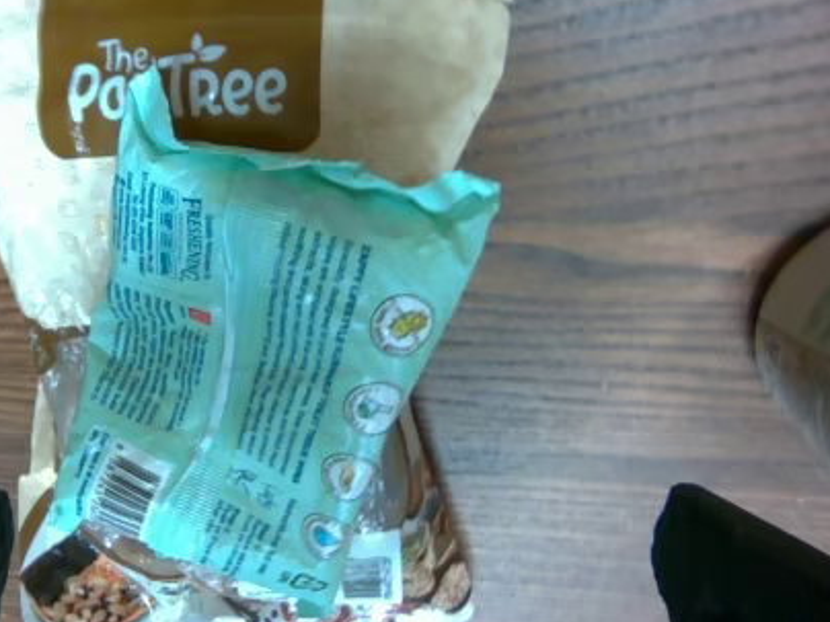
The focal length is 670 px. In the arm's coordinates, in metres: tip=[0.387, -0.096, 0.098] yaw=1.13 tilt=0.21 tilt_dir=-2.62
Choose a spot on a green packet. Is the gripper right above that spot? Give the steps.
Green packet: pixel (294, 263)
Spot straight below the gripper: (354, 378)
Error right in the picture ≈ -0.012 m
Error up in the picture ≈ 0.023 m
Picture right, in the arm's axes = (cos(yaw), sin(yaw)) = (cos(1.13), sin(1.13)) = (0.427, 0.904)
Picture up, in the arm's axes = (-sin(yaw), cos(yaw)) = (-0.904, 0.427)
Move = error right × picture right + error up × picture up = -0.012 × (0.427, 0.904) + 0.023 × (-0.904, 0.427) = (-0.026, -0.001) m
Target = tip + move = (0.387, -0.096) + (-0.026, -0.001) = (0.361, -0.097) m
Length of the move = √((-0.026)² + (-0.001)²) = 0.026 m
Lined up (within 0.02 m)? 0.026 ≥ 0.02, so no
